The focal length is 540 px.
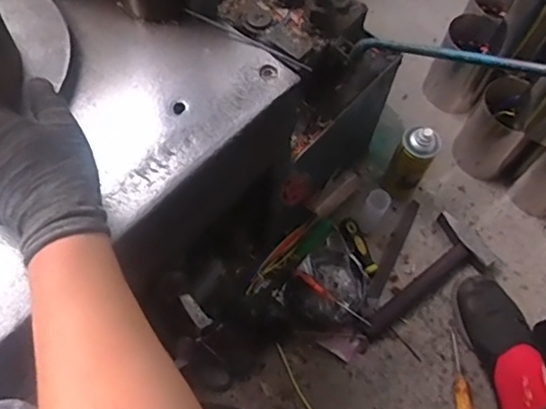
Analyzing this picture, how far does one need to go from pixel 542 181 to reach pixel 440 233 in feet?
0.656

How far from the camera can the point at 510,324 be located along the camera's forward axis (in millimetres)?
846

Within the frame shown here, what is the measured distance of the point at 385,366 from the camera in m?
0.864

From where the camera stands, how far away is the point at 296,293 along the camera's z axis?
2.889 feet

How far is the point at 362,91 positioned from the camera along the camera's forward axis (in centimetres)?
81.5

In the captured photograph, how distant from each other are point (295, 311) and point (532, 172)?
19.38 inches

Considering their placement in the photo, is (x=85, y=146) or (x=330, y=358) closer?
(x=85, y=146)

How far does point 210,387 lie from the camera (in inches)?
32.58

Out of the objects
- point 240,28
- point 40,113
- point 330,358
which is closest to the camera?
point 40,113

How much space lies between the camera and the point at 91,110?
531 millimetres

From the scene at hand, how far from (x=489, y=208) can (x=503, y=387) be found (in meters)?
0.340

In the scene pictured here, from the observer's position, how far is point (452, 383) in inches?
33.77

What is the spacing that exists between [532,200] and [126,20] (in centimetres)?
78.5

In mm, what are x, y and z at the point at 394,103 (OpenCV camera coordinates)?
(250, -208, 1104)

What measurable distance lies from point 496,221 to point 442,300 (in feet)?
0.650

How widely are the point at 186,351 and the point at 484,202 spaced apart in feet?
2.001

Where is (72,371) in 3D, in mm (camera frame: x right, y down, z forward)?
(-122, 102, 329)

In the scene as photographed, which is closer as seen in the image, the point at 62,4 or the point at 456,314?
the point at 62,4

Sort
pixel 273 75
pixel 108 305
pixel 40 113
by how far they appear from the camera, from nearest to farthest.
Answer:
pixel 108 305 → pixel 40 113 → pixel 273 75

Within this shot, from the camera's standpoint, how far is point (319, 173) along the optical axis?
99.4 centimetres

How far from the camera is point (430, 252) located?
3.159 feet

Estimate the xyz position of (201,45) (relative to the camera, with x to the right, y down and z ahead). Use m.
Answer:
(-0.077, -0.172, 0.581)

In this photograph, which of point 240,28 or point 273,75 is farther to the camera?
point 240,28
